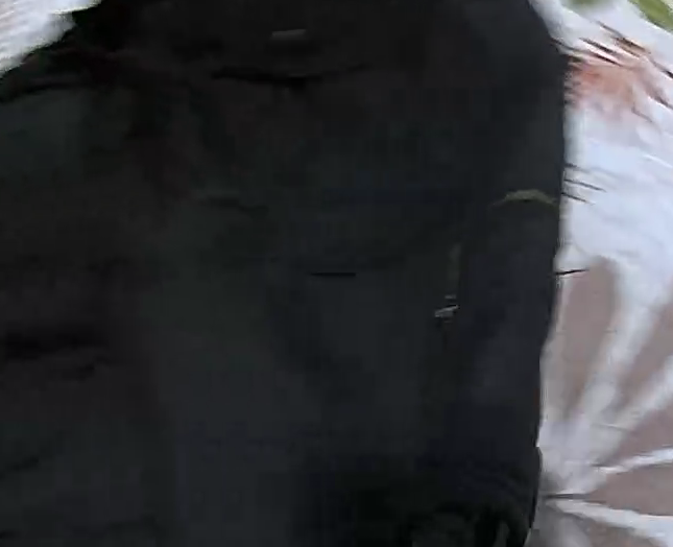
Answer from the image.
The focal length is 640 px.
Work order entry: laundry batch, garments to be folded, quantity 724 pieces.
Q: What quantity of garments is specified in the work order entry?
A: The work order entry specifies 724 pieces.
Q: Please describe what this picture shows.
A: The picture shows a blurry close view of a dark, nearly black fabric item lying on a white cloth with a floral or leaf-like pattern.
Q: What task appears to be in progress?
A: Possibly handling or folding a garment.
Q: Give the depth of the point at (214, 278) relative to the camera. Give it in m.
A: About 0.288 m
